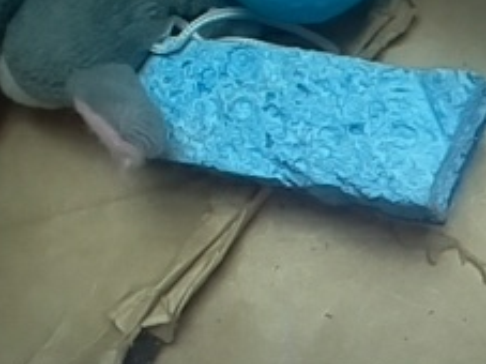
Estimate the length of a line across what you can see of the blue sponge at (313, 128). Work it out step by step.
Real span ≈ 2.5 cm
Endpoints: (305, 188), (325, 55)
Span in pixels = √((325 - 305)² + (188 - 55)²) = 134 px
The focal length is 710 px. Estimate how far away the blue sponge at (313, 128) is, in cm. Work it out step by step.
Depth = focal length · real span / span in pixels = 710 · 2.5 / 134 = 13.2 cm
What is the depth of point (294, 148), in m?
0.13
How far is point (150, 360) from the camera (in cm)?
15.0
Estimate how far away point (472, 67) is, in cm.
15.9
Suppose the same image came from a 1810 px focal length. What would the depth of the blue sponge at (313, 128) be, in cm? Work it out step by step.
Depth = focal length · real span / span in pixels = 1810 · 2.5 / 134 = 33.8 cm
